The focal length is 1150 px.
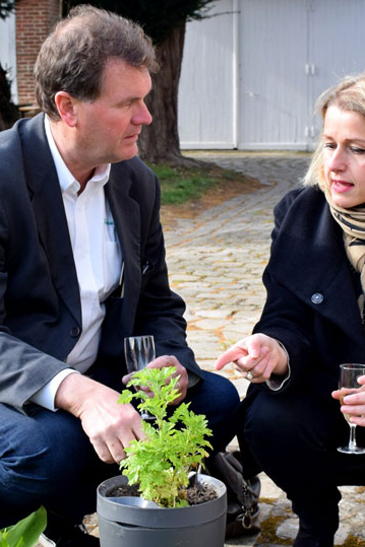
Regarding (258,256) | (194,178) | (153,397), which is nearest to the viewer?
(153,397)

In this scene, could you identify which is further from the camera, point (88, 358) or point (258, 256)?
point (258, 256)

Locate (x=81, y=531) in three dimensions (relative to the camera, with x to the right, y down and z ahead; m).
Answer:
(-0.30, 0.77, 3.44)

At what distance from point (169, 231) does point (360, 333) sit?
25.3 feet

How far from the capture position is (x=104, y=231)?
3280mm

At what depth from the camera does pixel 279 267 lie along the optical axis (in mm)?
3205

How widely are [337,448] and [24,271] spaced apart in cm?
97

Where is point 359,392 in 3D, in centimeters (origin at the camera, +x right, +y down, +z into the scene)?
(43, 29, 280)

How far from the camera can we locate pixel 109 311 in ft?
10.8

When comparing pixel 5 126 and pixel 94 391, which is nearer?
pixel 94 391

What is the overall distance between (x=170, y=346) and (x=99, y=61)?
90 centimetres

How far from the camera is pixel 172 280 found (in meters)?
8.25

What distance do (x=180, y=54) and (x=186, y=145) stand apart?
19.2ft

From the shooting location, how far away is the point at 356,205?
3068mm

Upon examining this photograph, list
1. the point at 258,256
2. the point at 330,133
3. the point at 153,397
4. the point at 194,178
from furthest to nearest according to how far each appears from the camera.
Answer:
the point at 194,178 → the point at 258,256 → the point at 330,133 → the point at 153,397

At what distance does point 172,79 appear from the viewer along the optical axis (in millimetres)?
15292

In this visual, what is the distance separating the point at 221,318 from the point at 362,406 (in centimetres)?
415

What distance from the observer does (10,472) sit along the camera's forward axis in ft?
9.39

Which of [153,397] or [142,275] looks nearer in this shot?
[153,397]

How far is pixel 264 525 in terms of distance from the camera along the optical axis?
3.75 meters

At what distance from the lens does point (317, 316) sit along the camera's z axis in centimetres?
315

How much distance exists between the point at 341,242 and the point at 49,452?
3.23ft

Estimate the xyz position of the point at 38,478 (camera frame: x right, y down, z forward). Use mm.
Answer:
(-358, 508, 2851)
